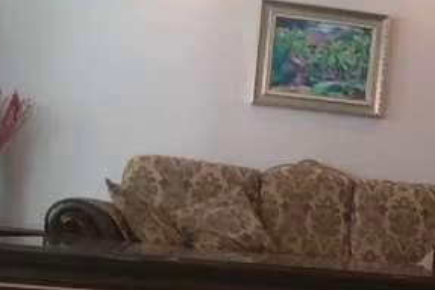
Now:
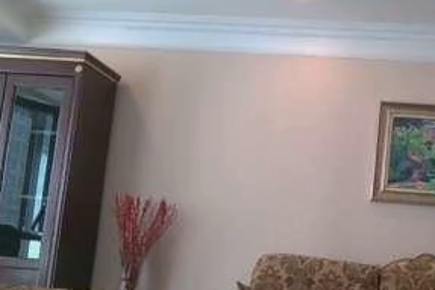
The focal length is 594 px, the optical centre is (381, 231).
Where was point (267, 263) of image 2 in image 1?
[139, 164]
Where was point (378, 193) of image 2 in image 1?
[259, 96]
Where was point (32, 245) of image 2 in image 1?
out of view
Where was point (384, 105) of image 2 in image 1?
[265, 3]
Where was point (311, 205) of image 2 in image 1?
[186, 106]
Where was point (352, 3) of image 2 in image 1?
out of view
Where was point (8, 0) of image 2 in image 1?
out of view
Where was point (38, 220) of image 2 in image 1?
out of view
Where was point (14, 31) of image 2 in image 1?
out of view
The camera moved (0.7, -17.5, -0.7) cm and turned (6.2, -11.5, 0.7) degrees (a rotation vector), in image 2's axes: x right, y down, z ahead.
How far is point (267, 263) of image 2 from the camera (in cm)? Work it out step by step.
Same point in image 1: (139, 164)
Lens distortion: small
With the camera's turn undone = (139, 164) rotated by (-6.2, 11.5, -0.7) degrees = (270, 233)
Disparity in y = 233 − 263 = -30 px
Pixels from centre = 233 − 231 = 2 px
Depth = (focal length × move down − pixels from centre × move ahead) ÷ disparity = (594 × (-17.5) − 2 × (-0.7)) ÷ (-30) = (-10395 − (-1.4)) ÷ (-30) = -10393.6 ÷ (-30) = 346.5 cm
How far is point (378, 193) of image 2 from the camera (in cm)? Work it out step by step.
Same point in image 1: (259, 96)
Lens distortion: small
With the camera's turn undone = (259, 96) rotated by (-6.2, 11.5, -0.7) degrees = (380, 165)
Disparity in y = 165 − 193 = -28 px
Pixels from centre = 165 − 231 = -66 px
Depth = (focal length × move down − pixels from centre × move ahead) ÷ disparity = (594 × (-17.5) − (-66) × (-0.7)) ÷ (-28) = (-10395 − 46.2) ÷ (-28) = -10441.2 ÷ (-28) = 372.9 cm
